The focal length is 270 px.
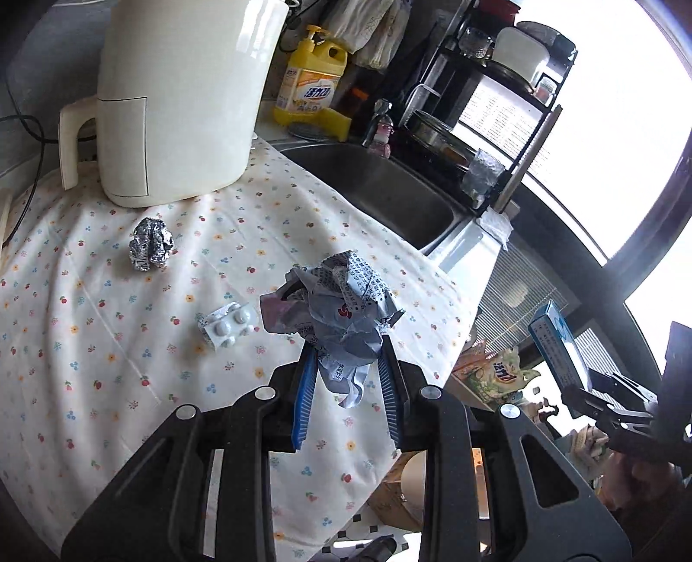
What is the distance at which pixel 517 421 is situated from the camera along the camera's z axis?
5.6cm

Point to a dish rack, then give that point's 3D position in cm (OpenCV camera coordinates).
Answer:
(504, 78), at (36.0, -44.9, 39.4)

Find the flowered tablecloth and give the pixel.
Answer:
(108,346)

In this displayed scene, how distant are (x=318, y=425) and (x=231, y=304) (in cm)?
11.2

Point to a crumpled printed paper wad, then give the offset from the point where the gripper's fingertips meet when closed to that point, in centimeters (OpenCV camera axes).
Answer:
(337, 307), offset (-0.3, -2.3, -2.9)

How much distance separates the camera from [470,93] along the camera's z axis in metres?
0.615

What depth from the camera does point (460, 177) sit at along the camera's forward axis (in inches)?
21.62

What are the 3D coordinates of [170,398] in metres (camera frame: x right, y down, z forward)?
(-0.121, 0.084, 0.140)

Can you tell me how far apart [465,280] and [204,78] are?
40.7 cm

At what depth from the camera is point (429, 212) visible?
56.4 cm

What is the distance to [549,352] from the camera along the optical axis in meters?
0.162

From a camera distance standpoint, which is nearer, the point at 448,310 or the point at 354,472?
the point at 354,472

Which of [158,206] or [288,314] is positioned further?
[158,206]

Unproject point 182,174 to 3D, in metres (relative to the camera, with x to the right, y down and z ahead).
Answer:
(-0.174, -0.109, 0.229)

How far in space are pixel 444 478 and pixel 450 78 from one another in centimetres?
86.1

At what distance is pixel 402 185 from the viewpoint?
0.585 metres

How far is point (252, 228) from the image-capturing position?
273mm

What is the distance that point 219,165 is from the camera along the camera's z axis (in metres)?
0.261

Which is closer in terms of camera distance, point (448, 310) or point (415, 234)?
point (448, 310)

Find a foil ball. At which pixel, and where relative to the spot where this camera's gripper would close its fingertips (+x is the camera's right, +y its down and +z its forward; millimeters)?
(149, 244), offset (-167, -62, 51)

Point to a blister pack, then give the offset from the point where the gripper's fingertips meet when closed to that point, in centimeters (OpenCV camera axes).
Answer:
[227,327], offset (-8.1, 0.0, 3.9)

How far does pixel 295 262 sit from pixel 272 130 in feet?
1.188

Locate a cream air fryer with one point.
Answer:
(182, 100)
